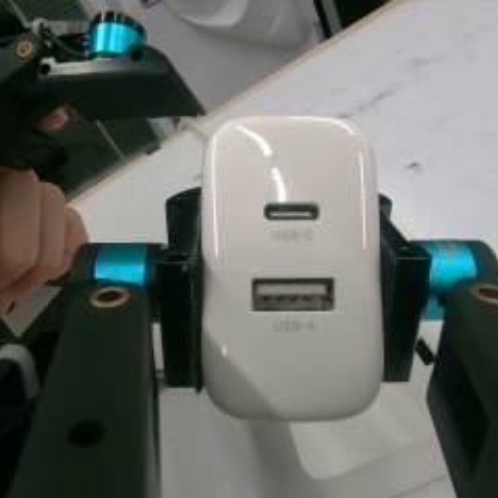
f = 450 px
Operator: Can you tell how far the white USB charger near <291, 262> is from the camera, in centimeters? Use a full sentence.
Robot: Measured from the camera, the white USB charger near <291, 262> is 8.8 cm away.
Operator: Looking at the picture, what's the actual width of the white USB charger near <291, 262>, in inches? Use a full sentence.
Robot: The width of the white USB charger near <291, 262> is 1.4 in.
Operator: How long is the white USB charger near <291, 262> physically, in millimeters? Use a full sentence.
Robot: The object referred to as the white USB charger near <291, 262> is roughly 60 mm long.
